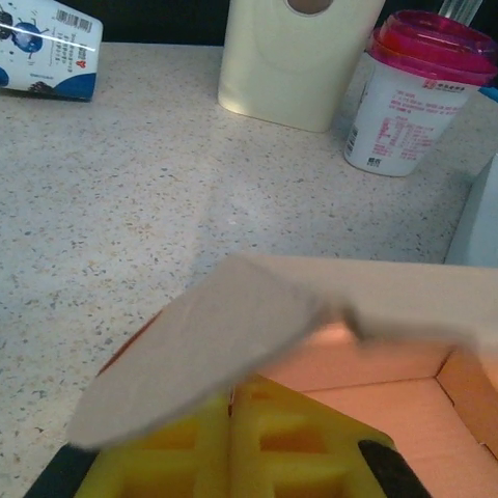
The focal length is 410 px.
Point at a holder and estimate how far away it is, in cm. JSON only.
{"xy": [298, 53], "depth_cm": 34.1}
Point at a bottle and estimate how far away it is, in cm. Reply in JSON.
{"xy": [12, 47], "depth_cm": 30.3}
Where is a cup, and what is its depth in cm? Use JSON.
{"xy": [417, 93], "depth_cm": 29.3}
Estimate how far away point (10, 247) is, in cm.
22.7
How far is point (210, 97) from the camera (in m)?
0.406
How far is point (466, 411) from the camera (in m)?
0.182
